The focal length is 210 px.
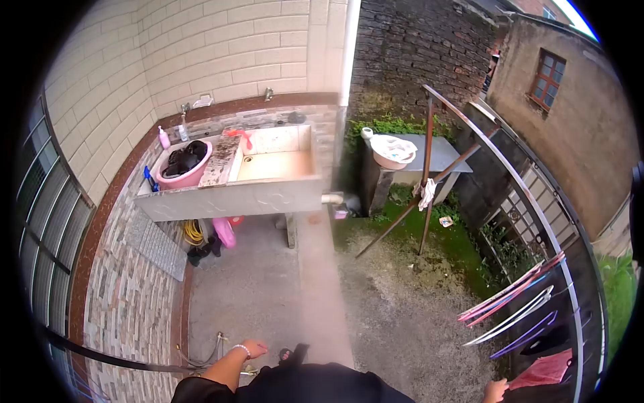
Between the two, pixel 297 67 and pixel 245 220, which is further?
pixel 245 220

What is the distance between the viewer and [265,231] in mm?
1626

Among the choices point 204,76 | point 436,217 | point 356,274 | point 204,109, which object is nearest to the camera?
point 204,76

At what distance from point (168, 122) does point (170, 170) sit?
46.5 cm

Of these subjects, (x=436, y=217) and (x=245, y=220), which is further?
(x=436, y=217)

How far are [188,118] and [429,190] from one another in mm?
1606

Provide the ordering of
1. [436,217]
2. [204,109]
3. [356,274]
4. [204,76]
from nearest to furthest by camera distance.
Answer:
[204,76], [204,109], [356,274], [436,217]

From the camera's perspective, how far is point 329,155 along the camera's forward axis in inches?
60.11

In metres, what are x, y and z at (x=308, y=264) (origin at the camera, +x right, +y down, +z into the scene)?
(-0.183, 0.389, 1.520)

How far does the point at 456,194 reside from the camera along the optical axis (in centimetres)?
206.8

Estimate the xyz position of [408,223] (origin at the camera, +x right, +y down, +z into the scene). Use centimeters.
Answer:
(77.6, 10.2, 203.7)

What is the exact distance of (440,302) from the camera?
1.55 m

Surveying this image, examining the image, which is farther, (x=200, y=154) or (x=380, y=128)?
(x=380, y=128)

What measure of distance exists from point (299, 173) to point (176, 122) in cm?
104.7

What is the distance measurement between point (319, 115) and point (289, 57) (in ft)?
1.46

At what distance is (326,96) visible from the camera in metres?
1.16

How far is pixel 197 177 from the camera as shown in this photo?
0.88 metres

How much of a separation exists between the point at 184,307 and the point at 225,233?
62.4 centimetres

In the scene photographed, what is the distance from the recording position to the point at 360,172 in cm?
217.3

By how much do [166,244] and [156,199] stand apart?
35.8 cm

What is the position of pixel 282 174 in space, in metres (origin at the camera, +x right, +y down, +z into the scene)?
(-0.369, -0.284, 1.478)

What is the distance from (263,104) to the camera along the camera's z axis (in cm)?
115.0

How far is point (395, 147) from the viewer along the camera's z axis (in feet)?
4.64
